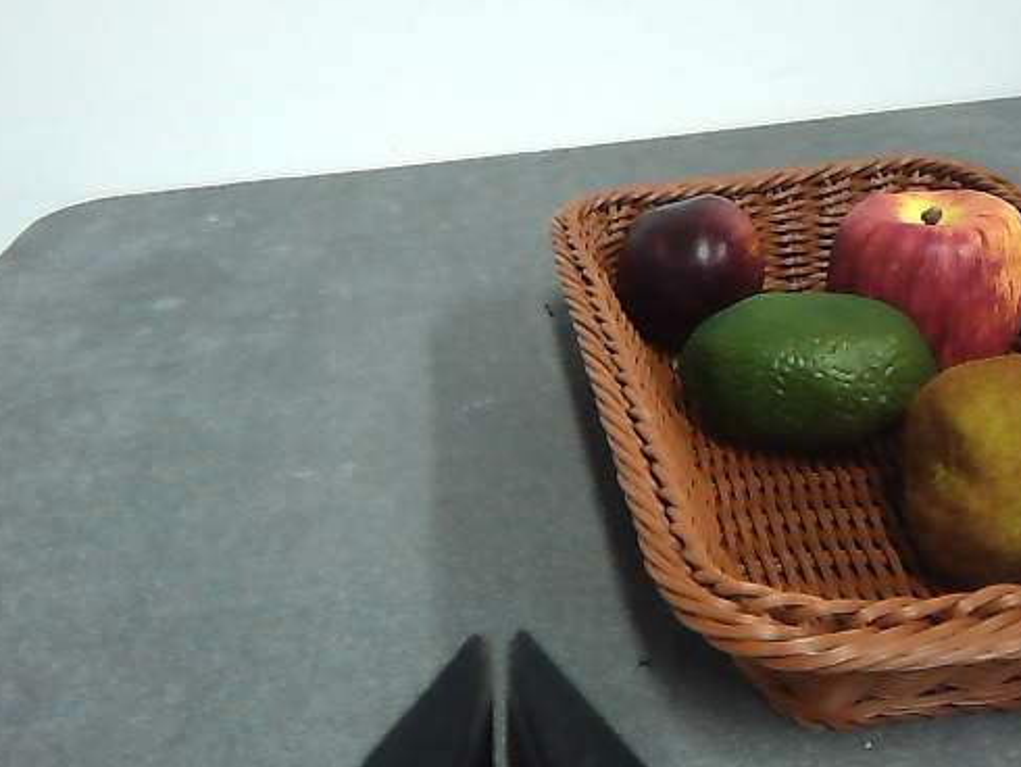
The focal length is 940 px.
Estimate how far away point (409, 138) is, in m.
0.691
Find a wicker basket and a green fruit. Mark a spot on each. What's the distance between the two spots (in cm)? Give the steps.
Wicker basket: at (780, 553), depth ≈ 29.4 cm
Green fruit: at (792, 369), depth ≈ 30.8 cm
Gap across the image ≈ 5.9 cm
Depth gap = 30.8 − 29.4 = 1.4 cm
Total distance = √(gap across the image² + depth gap²) = √(5.9² + 1.4²) = 6.1 cm
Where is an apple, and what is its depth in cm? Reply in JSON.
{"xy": [940, 255], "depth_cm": 32.9}
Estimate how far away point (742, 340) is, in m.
0.320
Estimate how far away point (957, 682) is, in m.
0.228
